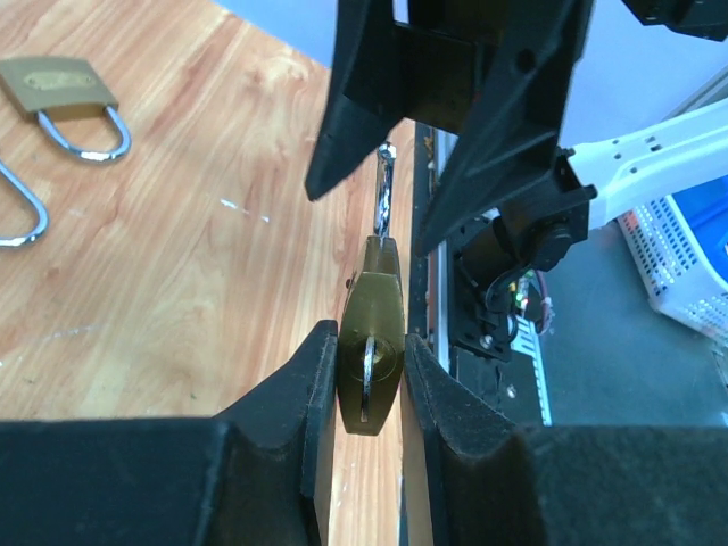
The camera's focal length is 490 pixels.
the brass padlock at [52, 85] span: 100 millimeters
